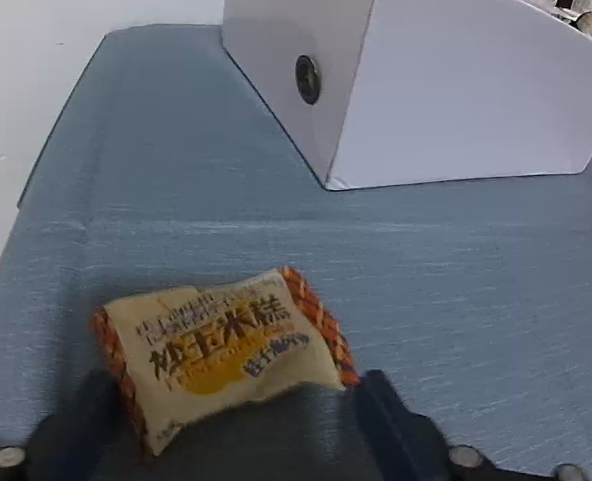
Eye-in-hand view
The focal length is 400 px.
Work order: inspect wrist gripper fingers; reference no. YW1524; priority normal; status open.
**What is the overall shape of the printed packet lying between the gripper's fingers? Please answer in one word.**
Rectangular

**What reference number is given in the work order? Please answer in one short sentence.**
The reference number is YW1524.

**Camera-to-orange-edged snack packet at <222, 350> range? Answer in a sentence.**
The distance between the lens and the orange-edged snack packet at <222, 350> is 0.111 meters.

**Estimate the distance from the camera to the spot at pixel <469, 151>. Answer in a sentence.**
The estimated depth of the spot at pixel <469, 151> from the camera is 0.216 meters.

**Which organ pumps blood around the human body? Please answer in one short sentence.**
The heart pumps blood around the human body.

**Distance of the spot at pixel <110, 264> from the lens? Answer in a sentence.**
The picture puts the spot at pixel <110, 264> at a depth of 0.146 meters.

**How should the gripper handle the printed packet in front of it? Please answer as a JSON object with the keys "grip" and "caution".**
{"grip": "Close the fingers gently on opposite sides of the packet", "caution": "Avoid squeezing hard, as the contents may be crushed or the wrapper torn"}

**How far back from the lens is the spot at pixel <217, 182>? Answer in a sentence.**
In camera coordinates, the spot at pixel <217, 182> has a depth of 0.190 meters.

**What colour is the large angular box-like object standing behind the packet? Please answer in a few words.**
It is white.

